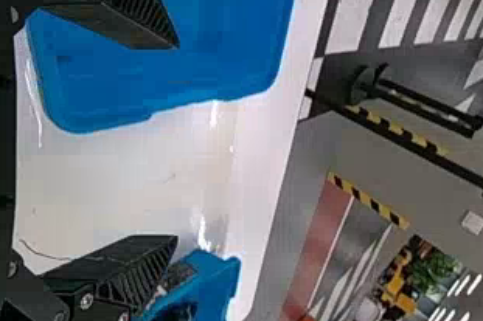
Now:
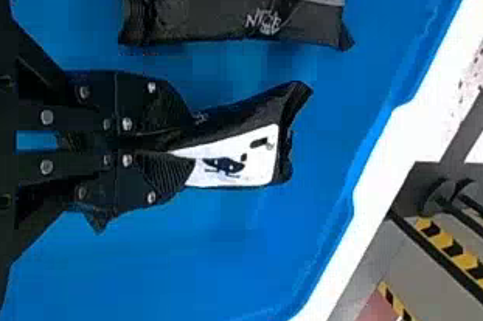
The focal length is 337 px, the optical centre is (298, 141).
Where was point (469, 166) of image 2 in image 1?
[383, 51]
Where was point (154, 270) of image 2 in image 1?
[165, 62]
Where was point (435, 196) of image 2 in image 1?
[358, 82]
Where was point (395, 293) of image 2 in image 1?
[342, 177]
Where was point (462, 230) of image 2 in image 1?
[387, 108]
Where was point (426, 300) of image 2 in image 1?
[368, 174]
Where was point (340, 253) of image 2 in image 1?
[290, 74]
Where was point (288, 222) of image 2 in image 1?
[250, 17]
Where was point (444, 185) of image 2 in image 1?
[366, 72]
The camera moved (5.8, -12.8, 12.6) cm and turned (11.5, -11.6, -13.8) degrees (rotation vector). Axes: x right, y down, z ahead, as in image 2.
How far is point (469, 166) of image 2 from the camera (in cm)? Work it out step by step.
Same point in image 1: (383, 51)
Lens distortion: small
With the camera's turn undone = (383, 51) rotated by (-11.5, 11.6, 13.8) degrees = (469, 148)
Shift in y = 148 − 166 = -18 px
Pixels from centre = 148 − 141 = 7 px
Depth = (focal length × move down − pixels from centre × move ahead) / shift = (337 × (-12.8) − 7 × 12.6) / (-18) = (-4313.6 − 88.2) / (-18) = -4401.8 / (-18) = 244.5 cm
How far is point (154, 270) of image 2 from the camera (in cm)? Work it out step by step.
Same point in image 1: (165, 62)
Lens distortion: small
With the camera's turn undone = (165, 62) rotated by (-11.5, 11.6, 13.8) degrees = (254, 114)
Shift in y = 114 − 270 = -156 px
Pixels from centre = 114 − 141 = -27 px
Depth = (focal length × move down − pixels from centre × move ahead) / shift = (337 × (-12.8) − (-27) × 12.6) / (-156) = (-4313.6 − (-340.2)) / (-156) = -3973.4 / (-156) = 25.5 cm
